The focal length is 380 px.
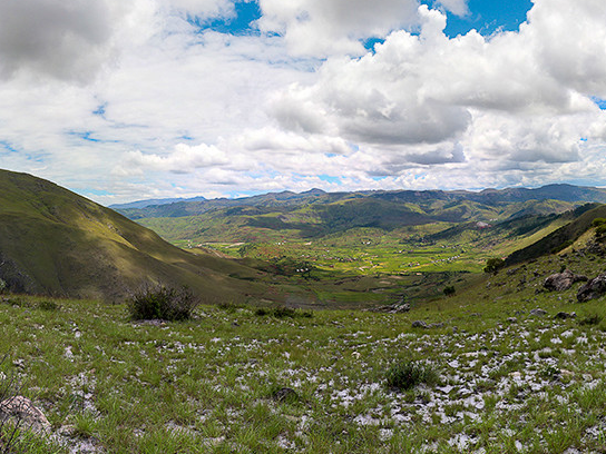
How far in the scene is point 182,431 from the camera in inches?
357

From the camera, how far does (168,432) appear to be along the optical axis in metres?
8.98

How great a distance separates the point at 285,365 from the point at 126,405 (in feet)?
21.8

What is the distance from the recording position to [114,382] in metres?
12.6

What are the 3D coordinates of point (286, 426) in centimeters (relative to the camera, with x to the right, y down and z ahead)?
(-26, 515, 985)

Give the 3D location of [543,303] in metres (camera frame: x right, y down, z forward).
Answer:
(19.00, 6.00, 26.59)

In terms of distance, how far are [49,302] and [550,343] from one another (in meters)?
30.4

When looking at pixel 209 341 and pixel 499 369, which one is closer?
pixel 499 369

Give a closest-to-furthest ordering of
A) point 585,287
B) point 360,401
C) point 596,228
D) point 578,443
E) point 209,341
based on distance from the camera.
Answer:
point 578,443
point 360,401
point 209,341
point 585,287
point 596,228

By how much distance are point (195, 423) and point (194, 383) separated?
330 cm

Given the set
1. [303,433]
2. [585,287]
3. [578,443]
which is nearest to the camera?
[578,443]

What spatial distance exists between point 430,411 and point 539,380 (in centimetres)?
430

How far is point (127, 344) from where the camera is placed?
60.9 feet

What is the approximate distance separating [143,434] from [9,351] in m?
8.25

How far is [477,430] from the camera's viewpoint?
8.99m

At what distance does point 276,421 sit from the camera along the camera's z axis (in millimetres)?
10019

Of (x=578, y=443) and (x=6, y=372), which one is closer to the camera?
(x=578, y=443)

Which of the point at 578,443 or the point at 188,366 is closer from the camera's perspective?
the point at 578,443

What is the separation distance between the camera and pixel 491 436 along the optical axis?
27.9 ft

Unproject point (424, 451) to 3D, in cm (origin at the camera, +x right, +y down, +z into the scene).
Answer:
(288, 513, 820)

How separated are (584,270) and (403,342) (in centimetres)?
2858

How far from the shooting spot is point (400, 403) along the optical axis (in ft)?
37.8

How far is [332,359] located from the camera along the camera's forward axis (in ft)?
55.2
